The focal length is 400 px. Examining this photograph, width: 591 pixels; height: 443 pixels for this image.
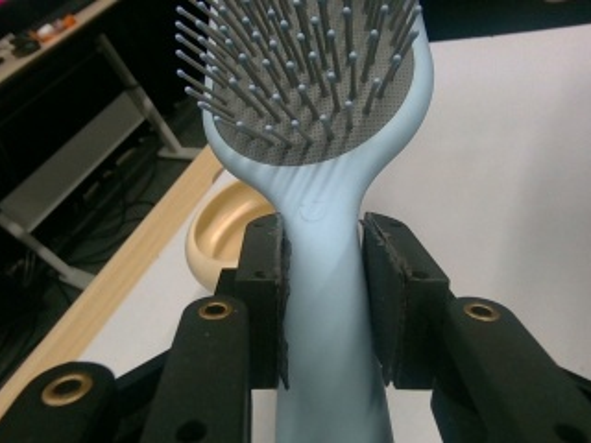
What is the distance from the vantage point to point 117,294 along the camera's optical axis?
43.4cm

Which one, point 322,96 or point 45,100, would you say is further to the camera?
point 45,100

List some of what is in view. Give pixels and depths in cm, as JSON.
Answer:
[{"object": "brush", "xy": [316, 139], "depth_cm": 9.2}]

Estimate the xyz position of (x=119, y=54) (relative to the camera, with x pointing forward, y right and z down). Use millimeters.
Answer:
(1707, -767, -727)

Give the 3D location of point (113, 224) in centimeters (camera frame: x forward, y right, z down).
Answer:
(171.5, -79.2, 1.2)

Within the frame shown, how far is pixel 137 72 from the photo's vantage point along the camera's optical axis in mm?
1807

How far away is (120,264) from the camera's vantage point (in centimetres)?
46.7

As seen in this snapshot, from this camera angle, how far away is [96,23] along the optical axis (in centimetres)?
118.4

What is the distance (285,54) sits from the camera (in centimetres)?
9.2

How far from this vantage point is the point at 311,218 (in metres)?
0.089

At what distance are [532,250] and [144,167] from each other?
6.332ft

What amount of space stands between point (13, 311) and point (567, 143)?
154.5cm

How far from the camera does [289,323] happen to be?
8.2cm

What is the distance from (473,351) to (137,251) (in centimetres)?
46.6

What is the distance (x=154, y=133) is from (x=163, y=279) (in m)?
1.911

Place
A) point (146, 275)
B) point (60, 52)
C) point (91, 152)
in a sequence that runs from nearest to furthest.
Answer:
point (146, 275)
point (60, 52)
point (91, 152)

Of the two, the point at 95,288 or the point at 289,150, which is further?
the point at 95,288

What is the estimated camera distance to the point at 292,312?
8.2 centimetres
